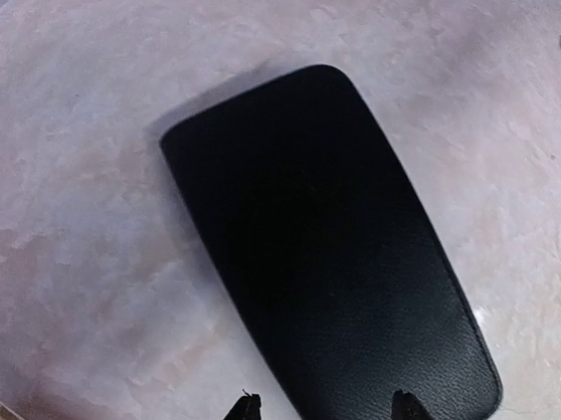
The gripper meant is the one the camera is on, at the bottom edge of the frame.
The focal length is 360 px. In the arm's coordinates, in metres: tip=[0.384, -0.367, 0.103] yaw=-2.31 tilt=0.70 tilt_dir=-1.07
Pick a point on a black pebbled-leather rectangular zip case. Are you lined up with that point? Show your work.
Black pebbled-leather rectangular zip case: at (314, 224)
Going straight down, the gripper lands at: (289, 371)
Gap right in the image ≈ 0.012 m
Gap up in the image ≈ 0.069 m
Image right, in the arm's axes = (cos(yaw), sin(yaw)) = (cos(-2.31), sin(-2.31)) = (-0.674, -0.739)
Image up, in the arm's axes = (-sin(yaw), cos(yaw)) = (0.739, -0.674)
Move = gap right × image right + gap up × image up = 0.012 × (-0.674, -0.739) + 0.069 × (0.739, -0.674) = (0.043, -0.055) m
New position = tip + move = (0.384, -0.367) + (0.043, -0.055) = (0.427, -0.422) m
Distance to move = √(0.043² + (-0.055)²) = 0.070 m
Lined up (within 0.02 m)? 0.070 ≥ 0.02, so no
